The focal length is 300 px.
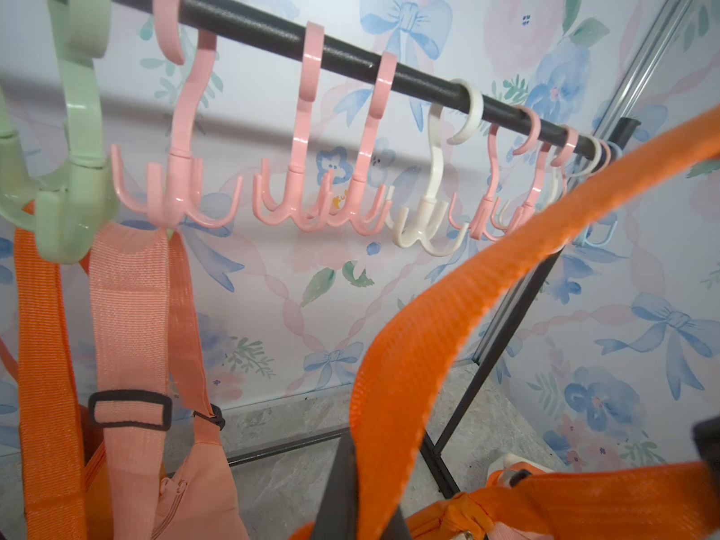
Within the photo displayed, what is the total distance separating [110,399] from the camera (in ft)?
0.598

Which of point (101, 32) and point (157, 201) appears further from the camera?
point (157, 201)

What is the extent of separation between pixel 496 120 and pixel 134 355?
0.307 m

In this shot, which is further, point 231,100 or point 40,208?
point 231,100

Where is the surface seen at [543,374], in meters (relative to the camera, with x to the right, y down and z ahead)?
(0.483, 0.257, 0.788)

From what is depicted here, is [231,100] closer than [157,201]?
No

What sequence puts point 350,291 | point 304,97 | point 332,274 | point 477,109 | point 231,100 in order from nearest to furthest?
point 304,97, point 477,109, point 231,100, point 332,274, point 350,291

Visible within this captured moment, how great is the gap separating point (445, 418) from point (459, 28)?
2.322 ft

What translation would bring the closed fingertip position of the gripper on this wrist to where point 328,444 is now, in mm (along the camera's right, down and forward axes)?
(-61, 265, 485)

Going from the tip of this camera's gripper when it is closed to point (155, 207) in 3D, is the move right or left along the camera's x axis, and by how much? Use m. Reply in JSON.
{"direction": "left", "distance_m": 0.112}

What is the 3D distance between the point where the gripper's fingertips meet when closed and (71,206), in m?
0.174

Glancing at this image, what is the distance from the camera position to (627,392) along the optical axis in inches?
24.93

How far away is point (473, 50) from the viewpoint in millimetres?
468

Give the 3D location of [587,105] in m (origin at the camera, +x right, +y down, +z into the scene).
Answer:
(0.457, -0.309, 0.612)

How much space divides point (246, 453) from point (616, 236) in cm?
83.7

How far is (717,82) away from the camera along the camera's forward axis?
52.1cm

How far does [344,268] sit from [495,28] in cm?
42.9

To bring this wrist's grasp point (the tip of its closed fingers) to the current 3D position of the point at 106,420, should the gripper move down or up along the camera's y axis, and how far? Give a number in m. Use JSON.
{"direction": "down", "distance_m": 0.036}

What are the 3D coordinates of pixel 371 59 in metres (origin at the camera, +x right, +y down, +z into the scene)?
(0.007, -0.121, 0.188)

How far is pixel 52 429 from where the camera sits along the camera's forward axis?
177 millimetres

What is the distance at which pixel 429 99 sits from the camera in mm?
222

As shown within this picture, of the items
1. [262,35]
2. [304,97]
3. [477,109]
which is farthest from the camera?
[477,109]

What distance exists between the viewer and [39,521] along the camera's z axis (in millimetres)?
178

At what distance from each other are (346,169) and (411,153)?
11.9cm

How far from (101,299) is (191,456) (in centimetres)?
34.9

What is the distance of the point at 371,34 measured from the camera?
402 mm

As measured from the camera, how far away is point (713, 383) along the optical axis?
52.4 cm
